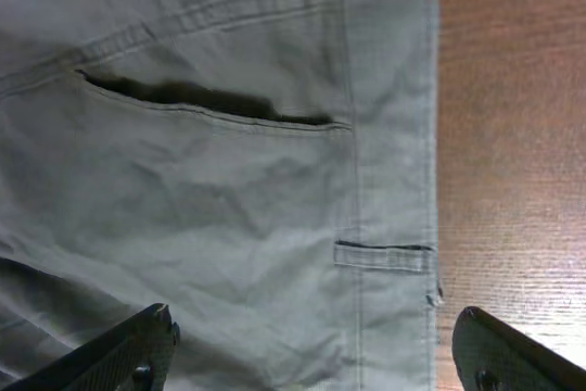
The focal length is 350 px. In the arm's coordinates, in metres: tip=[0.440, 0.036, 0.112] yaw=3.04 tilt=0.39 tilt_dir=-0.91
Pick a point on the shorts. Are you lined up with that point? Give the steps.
Shorts: pixel (188, 218)
Spot straight below the gripper: (369, 224)
Error right in the image: about -0.126 m
Error up in the image: about -0.006 m
Image right, in the arm's axes = (cos(yaw), sin(yaw)) = (cos(3.04), sin(3.04)) = (-0.995, 0.101)
Image up, in the arm's axes = (-sin(yaw), cos(yaw)) = (-0.101, -0.995)
Move = error right * image right + error up * image up = -0.126 * (-0.995, 0.101) + (-0.006) * (-0.101, -0.995) = (0.126, -0.007) m
New position = tip + move = (0.440, 0.036) + (0.126, -0.007) = (0.566, 0.029) m
Distance to move = sqrt(0.126^2 + (-0.007)^2) = 0.126 m
Lined up (within 0.02 m)? 0.126 >= 0.02, so no
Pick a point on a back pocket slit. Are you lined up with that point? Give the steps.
Back pocket slit: pixel (203, 103)
Spot straight below the gripper: (369, 224)
Error right in the image: about -0.110 m
Error up in the image: about 0.071 m
Image right, in the arm's axes = (cos(yaw), sin(yaw)) = (cos(3.04), sin(3.04)) = (-0.995, 0.101)
Image up, in the arm's axes = (-sin(yaw), cos(yaw)) = (-0.101, -0.995)
Move = error right * image right + error up * image up = -0.110 * (-0.995, 0.101) + 0.071 * (-0.101, -0.995) = (0.102, -0.082) m
New position = tip + move = (0.440, 0.036) + (0.102, -0.082) = (0.542, -0.046) m
Distance to move = sqrt(0.102^2 + (-0.082)^2) = 0.131 m
Lined up (within 0.02 m)? 0.131 >= 0.02, so no
